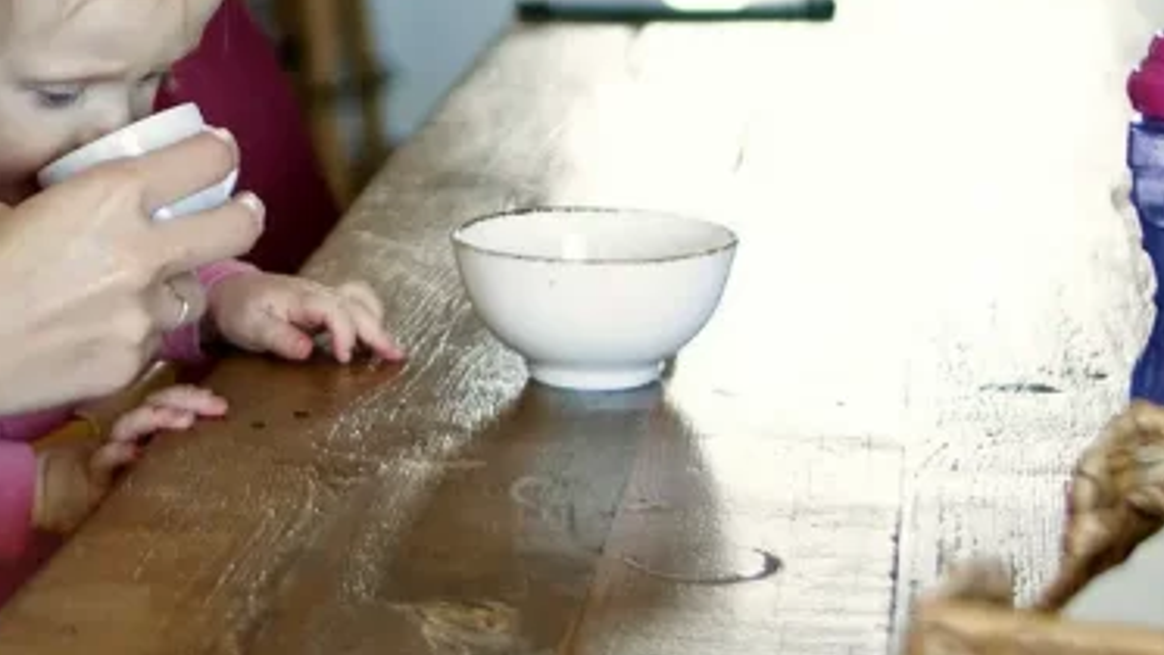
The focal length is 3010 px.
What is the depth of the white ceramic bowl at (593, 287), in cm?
129.4
